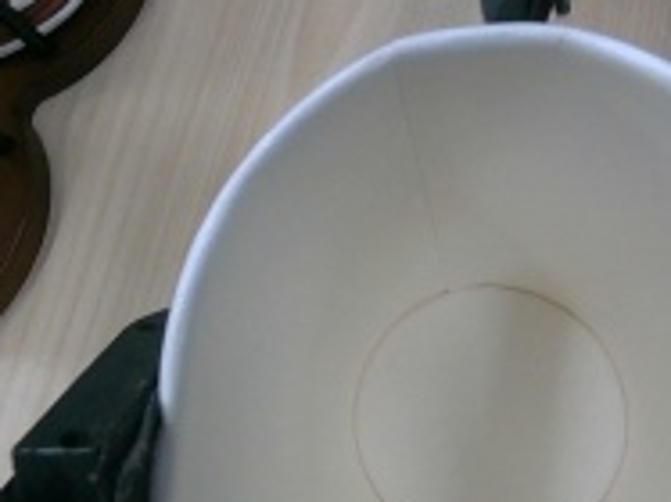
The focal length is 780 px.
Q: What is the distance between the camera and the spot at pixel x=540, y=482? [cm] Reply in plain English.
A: The depth of the spot at pixel x=540, y=482 is 11.1 cm.
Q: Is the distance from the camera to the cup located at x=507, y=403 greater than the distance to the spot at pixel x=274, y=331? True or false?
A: True
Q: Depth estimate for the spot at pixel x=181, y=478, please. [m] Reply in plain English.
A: Seen from the camera, the spot at pixel x=181, y=478 lies at a depth of 0.078 m.
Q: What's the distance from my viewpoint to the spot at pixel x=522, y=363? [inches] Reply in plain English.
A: Seen from the camera, the spot at pixel x=522, y=363 lies at a depth of 4.3 in.
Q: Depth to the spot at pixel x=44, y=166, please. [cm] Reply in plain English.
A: The spot at pixel x=44, y=166 is at a depth of 27.8 cm.
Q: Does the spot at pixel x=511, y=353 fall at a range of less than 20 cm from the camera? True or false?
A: True
